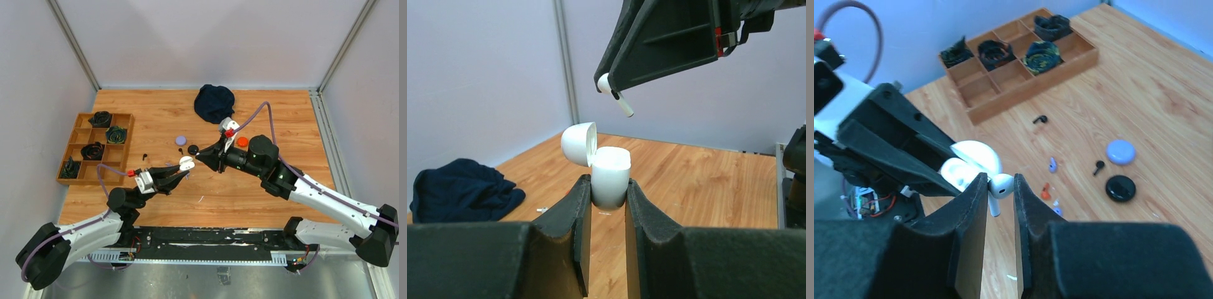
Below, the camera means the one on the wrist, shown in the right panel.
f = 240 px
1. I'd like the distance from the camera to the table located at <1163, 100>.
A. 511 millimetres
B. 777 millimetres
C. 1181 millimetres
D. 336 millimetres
A
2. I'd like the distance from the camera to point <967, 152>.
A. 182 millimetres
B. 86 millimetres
A
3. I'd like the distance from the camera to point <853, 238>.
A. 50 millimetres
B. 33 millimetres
B
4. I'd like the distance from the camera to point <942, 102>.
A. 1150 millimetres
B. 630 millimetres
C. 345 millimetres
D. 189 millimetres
B
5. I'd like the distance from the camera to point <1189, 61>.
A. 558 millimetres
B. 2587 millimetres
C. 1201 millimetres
A
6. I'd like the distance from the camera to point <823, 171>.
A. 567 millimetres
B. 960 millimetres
A
